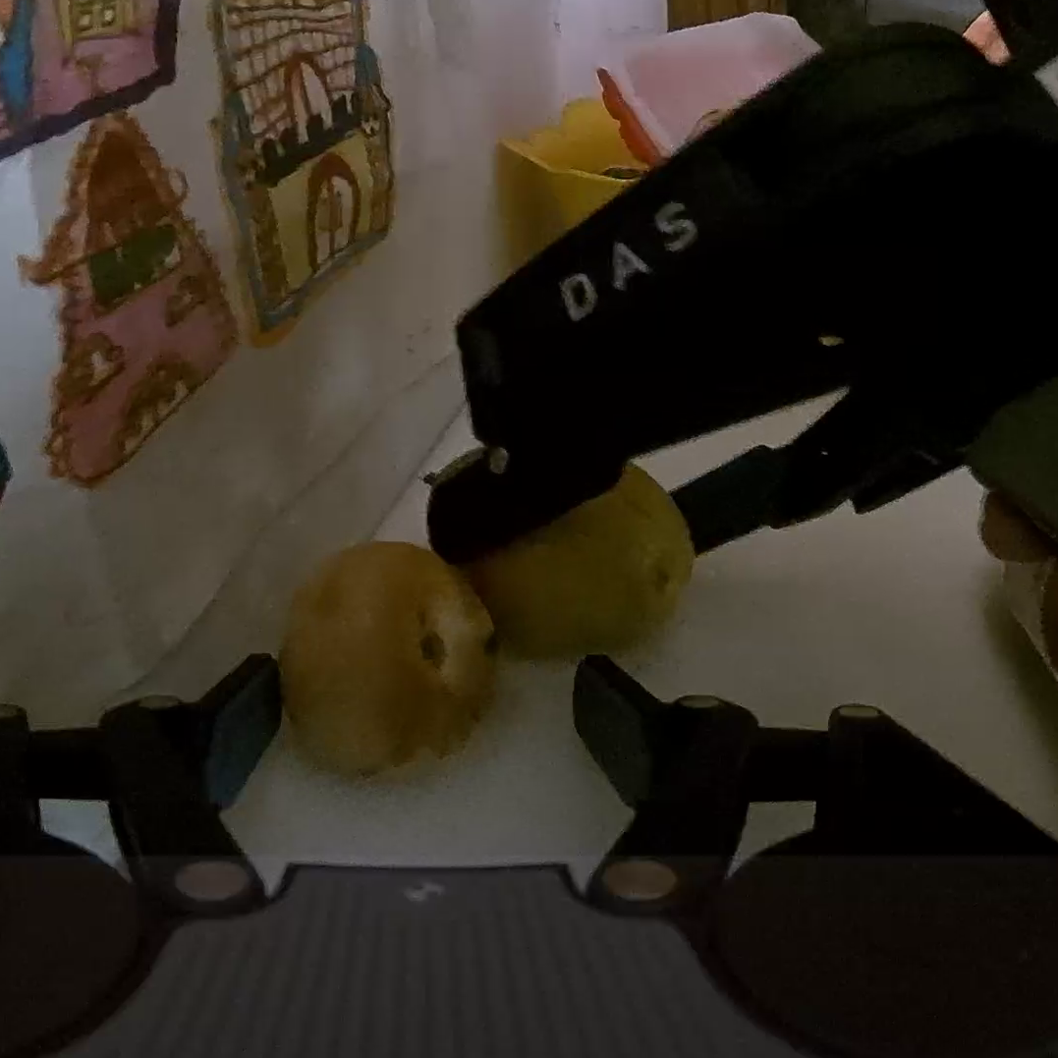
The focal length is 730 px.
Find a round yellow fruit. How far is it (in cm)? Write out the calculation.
Pixel: (389, 645)
Endpoints: (358, 546), (411, 759)
Size in the image = √((411 - 358)² + (759 - 546)²) = 219 px
Real size ≈ 4.4 cm
Distance = focal length · real size / size in the image = 730 · 4.4 / 219 = 14.7 cm
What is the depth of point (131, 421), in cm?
11.1
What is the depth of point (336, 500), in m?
0.199
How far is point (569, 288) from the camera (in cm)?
9.3
